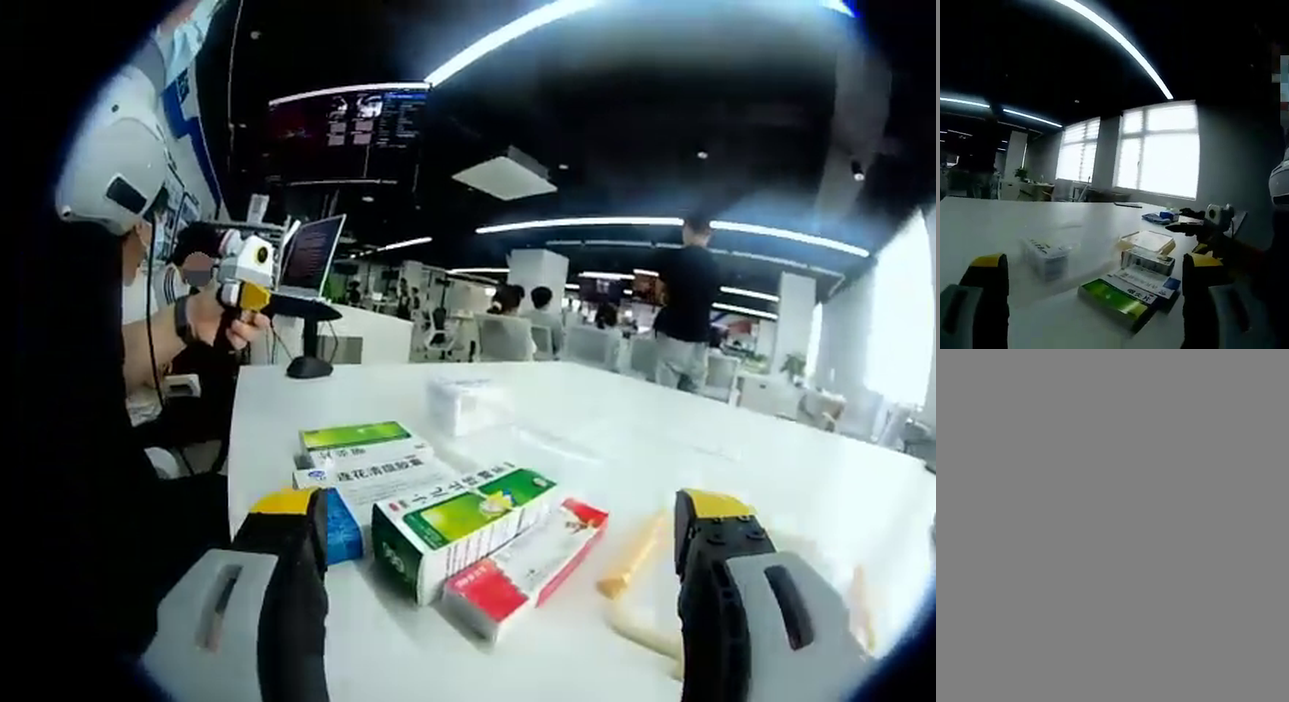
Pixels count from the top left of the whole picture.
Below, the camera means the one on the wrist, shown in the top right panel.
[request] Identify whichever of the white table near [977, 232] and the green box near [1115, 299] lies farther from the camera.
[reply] the white table
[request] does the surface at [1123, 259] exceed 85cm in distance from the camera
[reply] no
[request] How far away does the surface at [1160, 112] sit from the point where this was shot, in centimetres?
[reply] 284.5cm
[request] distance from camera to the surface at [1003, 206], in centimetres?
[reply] 73.0cm
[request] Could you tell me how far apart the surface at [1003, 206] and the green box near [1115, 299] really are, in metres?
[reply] 0.858m
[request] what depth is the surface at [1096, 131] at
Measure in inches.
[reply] 153.5in
